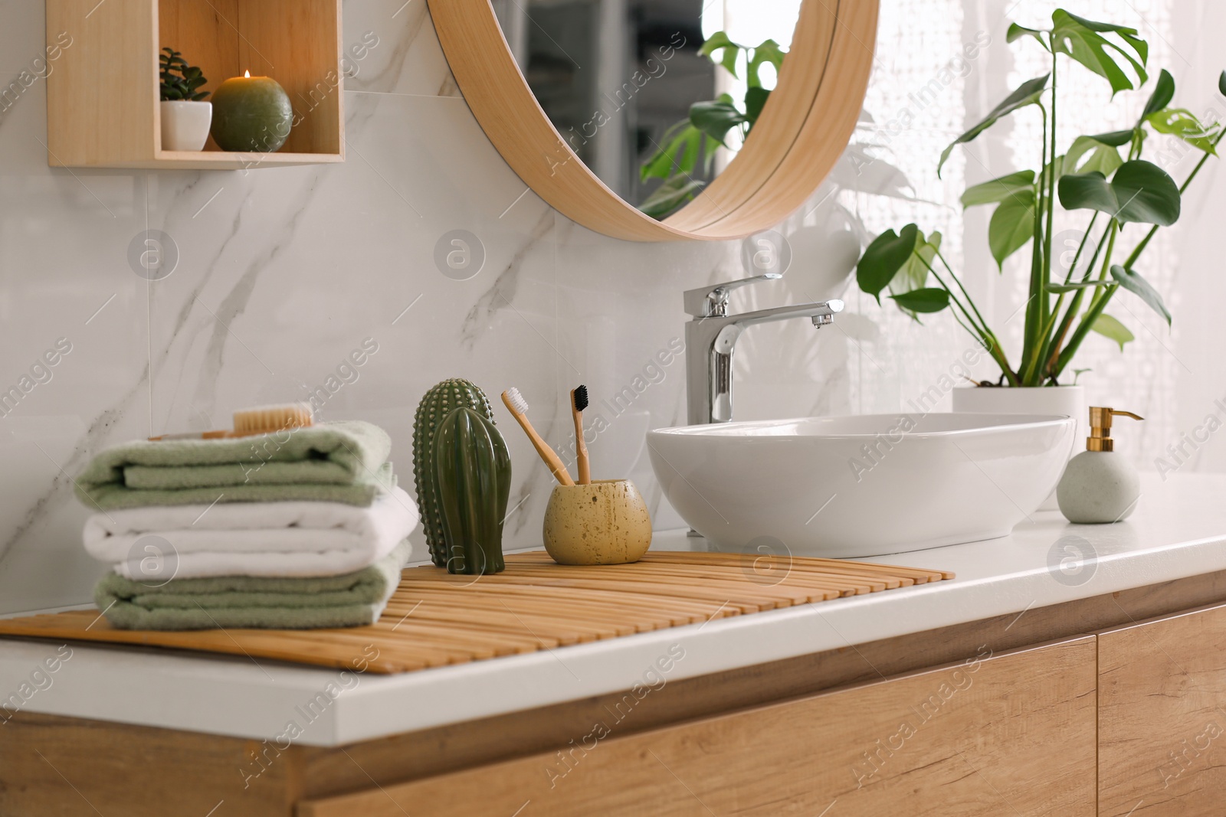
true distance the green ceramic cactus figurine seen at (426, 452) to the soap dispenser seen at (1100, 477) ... 83 centimetres
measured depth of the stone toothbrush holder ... 192 centimetres
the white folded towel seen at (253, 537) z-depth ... 159 centimetres
